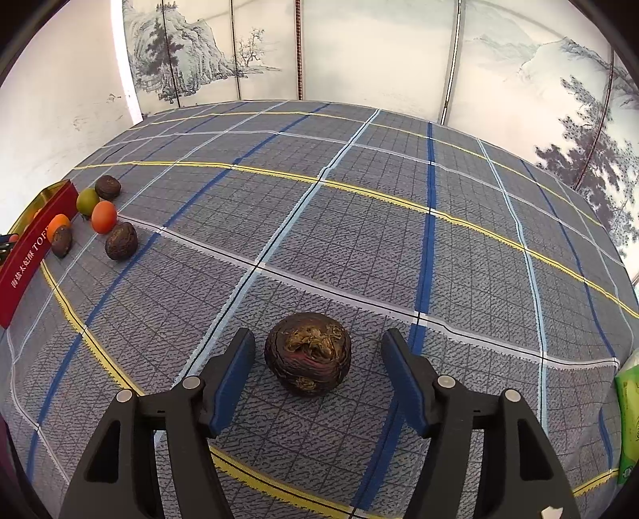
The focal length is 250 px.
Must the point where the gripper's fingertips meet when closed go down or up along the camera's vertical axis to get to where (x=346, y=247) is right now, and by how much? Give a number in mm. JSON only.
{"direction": "up", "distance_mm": 53}

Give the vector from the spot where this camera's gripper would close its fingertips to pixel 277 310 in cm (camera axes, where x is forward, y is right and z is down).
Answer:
(0.8, -2.4, -1.5)

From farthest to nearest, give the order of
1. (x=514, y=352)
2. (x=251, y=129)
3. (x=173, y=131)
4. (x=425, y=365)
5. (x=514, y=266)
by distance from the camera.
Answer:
(x=173, y=131)
(x=251, y=129)
(x=514, y=266)
(x=514, y=352)
(x=425, y=365)

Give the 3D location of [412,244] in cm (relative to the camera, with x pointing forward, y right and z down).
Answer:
(16.9, 6.9, -2.0)

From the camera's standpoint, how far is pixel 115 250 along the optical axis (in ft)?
0.49

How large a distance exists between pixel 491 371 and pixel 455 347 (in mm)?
29

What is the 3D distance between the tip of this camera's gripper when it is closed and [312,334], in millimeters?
32

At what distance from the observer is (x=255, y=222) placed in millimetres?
185

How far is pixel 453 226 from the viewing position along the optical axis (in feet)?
0.60

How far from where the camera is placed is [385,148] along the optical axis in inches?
10.88

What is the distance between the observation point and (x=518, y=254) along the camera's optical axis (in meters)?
0.17

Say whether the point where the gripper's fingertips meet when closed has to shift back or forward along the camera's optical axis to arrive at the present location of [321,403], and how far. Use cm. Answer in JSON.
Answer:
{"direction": "back", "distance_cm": 2.4}

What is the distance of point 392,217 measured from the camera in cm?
18.8

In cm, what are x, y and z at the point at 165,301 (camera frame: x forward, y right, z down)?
(13.9, -10.0, 1.9)

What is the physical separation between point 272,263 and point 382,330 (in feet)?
0.26

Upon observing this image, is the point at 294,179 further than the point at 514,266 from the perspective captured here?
Yes

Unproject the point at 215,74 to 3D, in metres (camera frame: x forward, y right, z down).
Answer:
(0.880, -0.527, -1.016)

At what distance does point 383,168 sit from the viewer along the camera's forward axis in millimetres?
240

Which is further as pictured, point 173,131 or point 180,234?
point 173,131

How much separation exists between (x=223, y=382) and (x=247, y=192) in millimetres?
180

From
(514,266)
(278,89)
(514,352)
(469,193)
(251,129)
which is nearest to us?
(514,352)

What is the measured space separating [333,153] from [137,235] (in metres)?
0.22

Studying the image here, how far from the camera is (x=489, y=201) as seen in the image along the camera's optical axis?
214 mm

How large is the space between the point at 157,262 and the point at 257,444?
14.5cm

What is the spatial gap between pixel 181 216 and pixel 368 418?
211 mm

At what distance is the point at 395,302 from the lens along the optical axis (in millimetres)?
140

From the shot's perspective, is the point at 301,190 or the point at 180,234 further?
the point at 301,190
